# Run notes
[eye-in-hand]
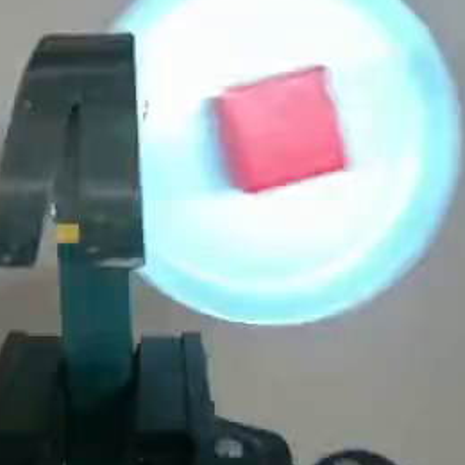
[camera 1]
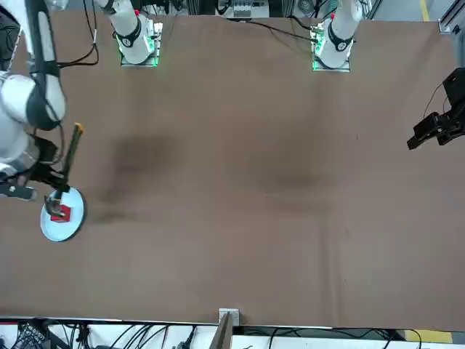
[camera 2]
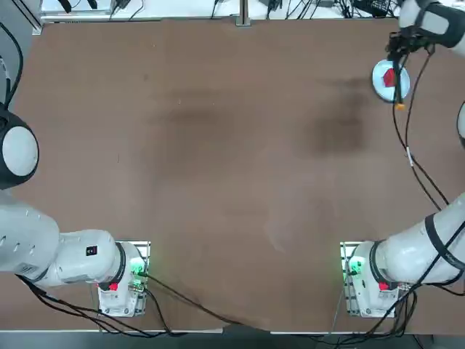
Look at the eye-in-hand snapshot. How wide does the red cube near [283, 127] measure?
It measures about 5.3 centimetres.

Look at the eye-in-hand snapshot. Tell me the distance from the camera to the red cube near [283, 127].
30.9 centimetres from the camera.

